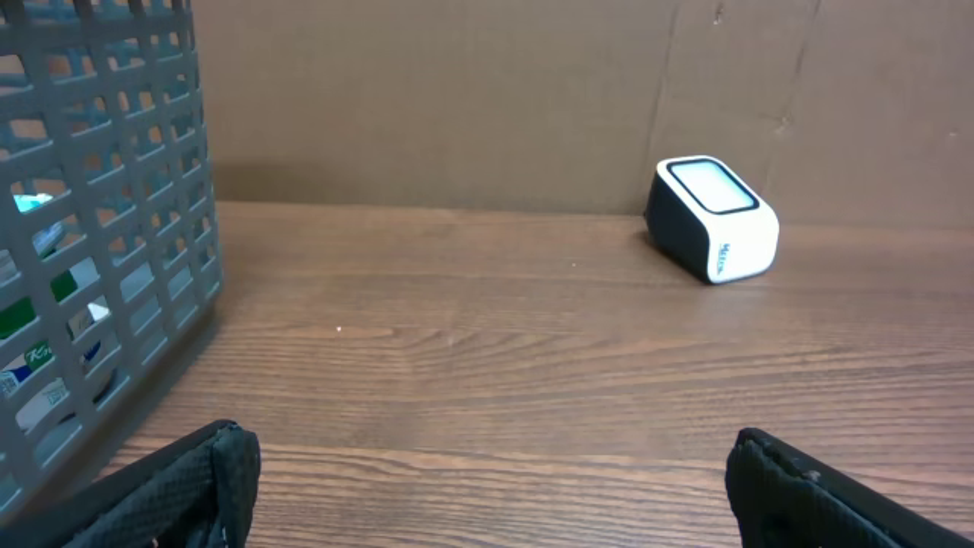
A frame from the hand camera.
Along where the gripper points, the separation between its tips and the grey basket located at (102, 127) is 6.8 inches.
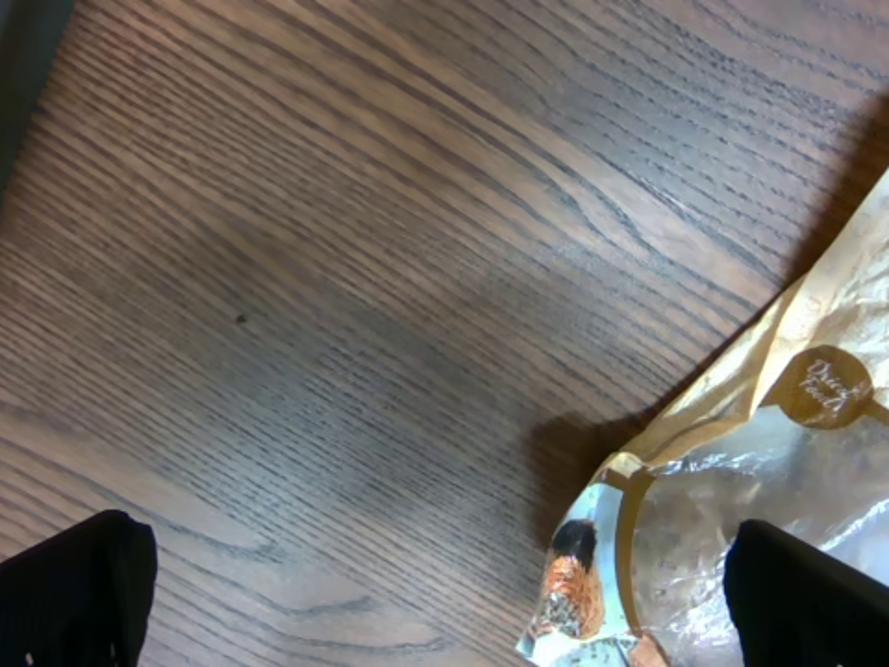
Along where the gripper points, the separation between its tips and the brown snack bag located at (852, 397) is 2.6 inches.
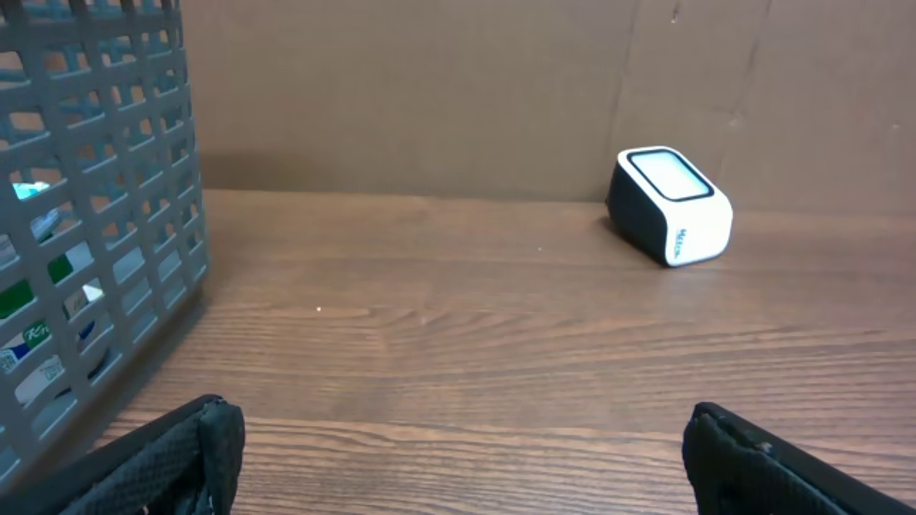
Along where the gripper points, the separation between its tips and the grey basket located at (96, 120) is 6.8 inches.
